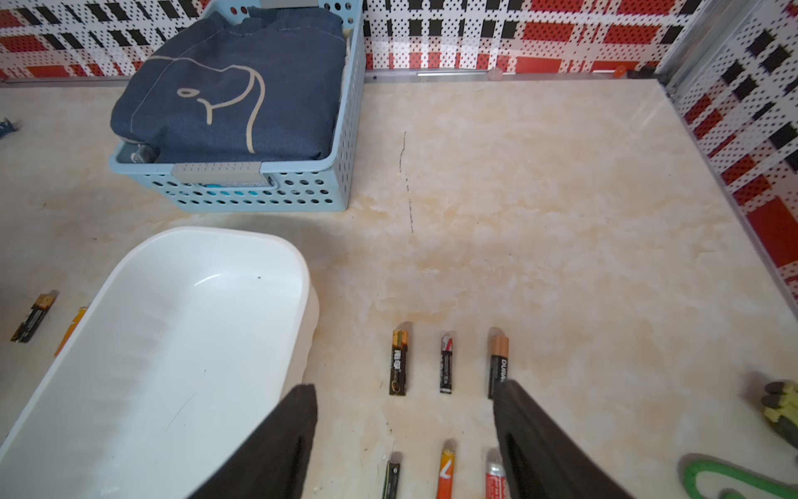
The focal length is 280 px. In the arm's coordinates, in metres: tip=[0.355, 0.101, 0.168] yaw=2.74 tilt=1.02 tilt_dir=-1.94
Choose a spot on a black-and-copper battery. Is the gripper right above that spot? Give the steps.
Black-and-copper battery: at (397, 387)
Spot straight below the gripper: (412, 420)
Offset right in the image ≈ -0.012 m
Offset up in the image ≈ 0.022 m
Image right, in the arm's axes = (cos(yaw), sin(yaw)) = (cos(2.74), sin(2.74)) = (-0.920, 0.391)
Image up, in the arm's axes = (-sin(yaw), cos(yaw)) = (-0.391, -0.920)
Move = offset right * image right + offset up * image up = -0.012 * (-0.920, 0.391) + 0.022 * (-0.391, -0.920) = (0.002, -0.025) m
New position = tip + move = (0.355, 0.101) + (0.002, -0.025) = (0.357, 0.076) m
Length of the move = sqrt(0.002^2 + (-0.025)^2) = 0.025 m
Lined up (within 0.02 m)? 0.025 >= 0.02, so no
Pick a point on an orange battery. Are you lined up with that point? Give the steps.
Orange battery: at (447, 456)
Spot straight below the gripper: (412, 420)
Offset right in the image ≈ 0.026 m
Offset up in the image ≈ -0.021 m
Image right, in the arm's axes = (cos(yaw), sin(yaw)) = (cos(2.74), sin(2.74)) = (-0.920, 0.391)
Image up, in the arm's axes = (-sin(yaw), cos(yaw)) = (-0.391, -0.920)
Move = offset right * image right + offset up * image up = 0.026 * (-0.920, 0.391) + (-0.021) * (-0.391, -0.920) = (-0.016, 0.029) m
New position = tip + move = (0.355, 0.101) + (-0.016, 0.029) = (0.339, 0.130) m
Length of the move = sqrt((-0.016)^2 + 0.029^2) = 0.033 m
Lined up (within 0.02 m)? 0.033 >= 0.02, so no
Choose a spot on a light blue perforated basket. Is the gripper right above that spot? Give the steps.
Light blue perforated basket: at (300, 186)
Spot straight below the gripper: (412, 420)
Offset right in the image ≈ -0.107 m
Offset up in the image ≈ 0.186 m
Image right, in the arm's axes = (cos(yaw), sin(yaw)) = (cos(2.74), sin(2.74)) = (-0.920, 0.391)
Image up, in the arm's axes = (-sin(yaw), cos(yaw)) = (-0.391, -0.920)
Move = offset right * image right + offset up * image up = -0.107 * (-0.920, 0.391) + 0.186 * (-0.391, -0.920) = (0.026, -0.213) m
New position = tip + move = (0.355, 0.101) + (0.026, -0.213) = (0.381, -0.112) m
Length of the move = sqrt(0.026^2 + (-0.213)^2) = 0.215 m
Lined up (within 0.02 m)? 0.215 >= 0.02, so no
